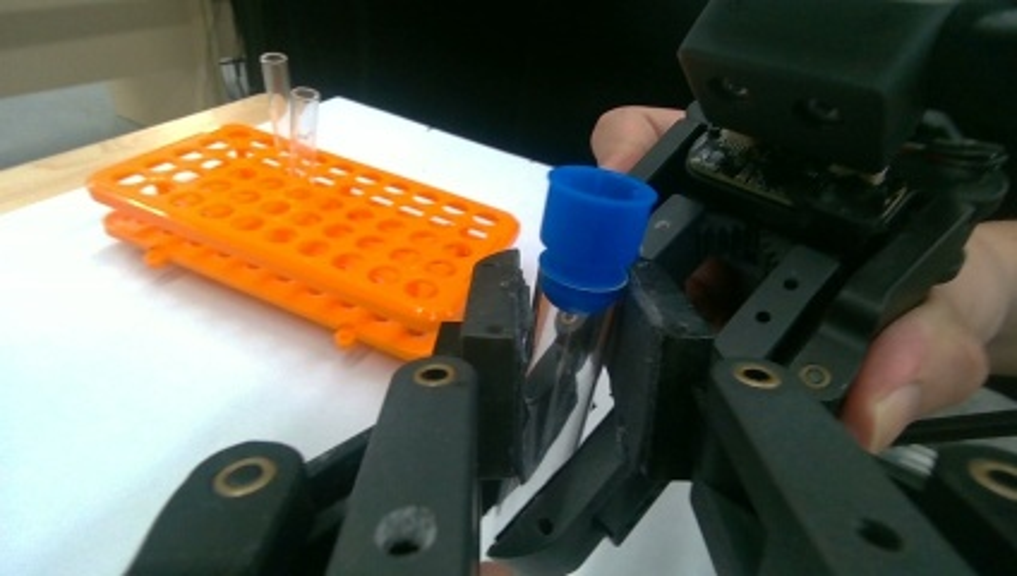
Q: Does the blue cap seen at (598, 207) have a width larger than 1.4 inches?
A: No.
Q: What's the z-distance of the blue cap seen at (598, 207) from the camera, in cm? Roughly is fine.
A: 8
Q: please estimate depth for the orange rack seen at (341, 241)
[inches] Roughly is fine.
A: 12
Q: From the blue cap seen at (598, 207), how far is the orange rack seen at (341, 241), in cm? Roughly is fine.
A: 24
